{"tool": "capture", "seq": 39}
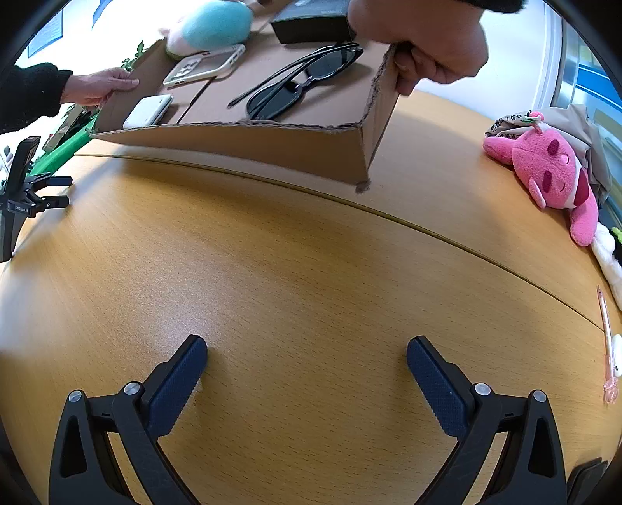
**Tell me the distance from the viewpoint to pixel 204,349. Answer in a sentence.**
Pixel 204,349 lies at roughly 11.0cm from the camera.

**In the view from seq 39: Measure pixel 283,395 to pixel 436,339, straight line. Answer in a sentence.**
From pixel 283,395 to pixel 436,339 it is 9.0cm.

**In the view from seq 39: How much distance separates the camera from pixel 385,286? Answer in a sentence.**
Pixel 385,286 sits 13.9cm from the camera.

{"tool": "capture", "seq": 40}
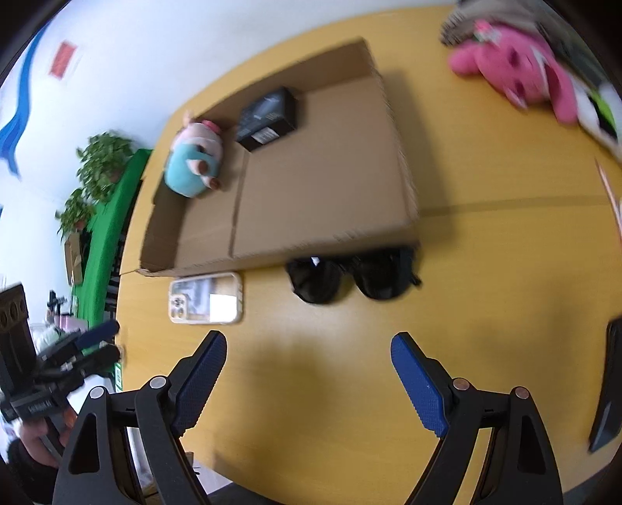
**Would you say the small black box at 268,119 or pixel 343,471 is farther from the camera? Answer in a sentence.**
Between the small black box at 268,119 and pixel 343,471, the one lying at greater depth is the small black box at 268,119.

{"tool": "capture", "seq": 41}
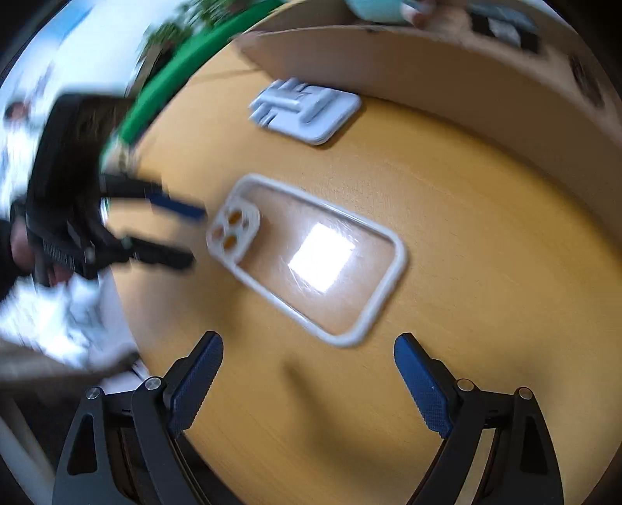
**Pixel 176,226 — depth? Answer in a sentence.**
The photo places pixel 176,226 at a depth of 20.7cm.

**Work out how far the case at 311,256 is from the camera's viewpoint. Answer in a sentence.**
The camera is separated from the case at 311,256 by 13.9cm.

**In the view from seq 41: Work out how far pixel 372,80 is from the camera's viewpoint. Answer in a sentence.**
Pixel 372,80 is at a depth of 13.2cm.

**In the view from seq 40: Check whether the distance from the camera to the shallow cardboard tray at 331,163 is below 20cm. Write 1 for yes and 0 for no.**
0

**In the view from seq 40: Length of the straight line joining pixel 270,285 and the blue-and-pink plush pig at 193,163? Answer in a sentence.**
Pixel 270,285 and the blue-and-pink plush pig at 193,163 sit about 24.9cm from each other.

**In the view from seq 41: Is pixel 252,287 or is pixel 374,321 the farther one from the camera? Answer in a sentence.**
Comparing pixel 374,321 and pixel 252,287, the more distant object is pixel 252,287.

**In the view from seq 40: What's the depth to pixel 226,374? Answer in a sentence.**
Pixel 226,374 lies at roughly 30.6cm from the camera.

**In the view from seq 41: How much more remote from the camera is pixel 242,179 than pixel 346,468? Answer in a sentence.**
Pixel 242,179 is more remote from the camera than pixel 346,468 by 8.4cm.

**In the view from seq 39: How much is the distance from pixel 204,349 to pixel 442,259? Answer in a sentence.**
The 3D distance between pixel 204,349 and pixel 442,259 comes to 16.2cm.

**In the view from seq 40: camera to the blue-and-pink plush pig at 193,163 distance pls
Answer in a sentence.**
From where the picture was taken, the blue-and-pink plush pig at 193,163 is about 34.2cm away.

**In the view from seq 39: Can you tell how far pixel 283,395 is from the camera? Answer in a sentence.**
Pixel 283,395 sits 10.5cm from the camera.

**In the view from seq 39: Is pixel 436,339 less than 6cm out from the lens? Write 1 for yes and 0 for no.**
0

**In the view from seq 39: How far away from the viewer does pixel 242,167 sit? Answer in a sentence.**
The camera depth at pixel 242,167 is 20.3cm.

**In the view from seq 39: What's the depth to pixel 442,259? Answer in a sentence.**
Pixel 442,259 is at a depth of 15.0cm.

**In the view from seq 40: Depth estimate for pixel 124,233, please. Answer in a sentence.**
The camera sees pixel 124,233 at a depth of 100.0cm.

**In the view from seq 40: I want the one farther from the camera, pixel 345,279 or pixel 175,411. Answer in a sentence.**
Comparing pixel 175,411 and pixel 345,279, the more distant object is pixel 345,279.

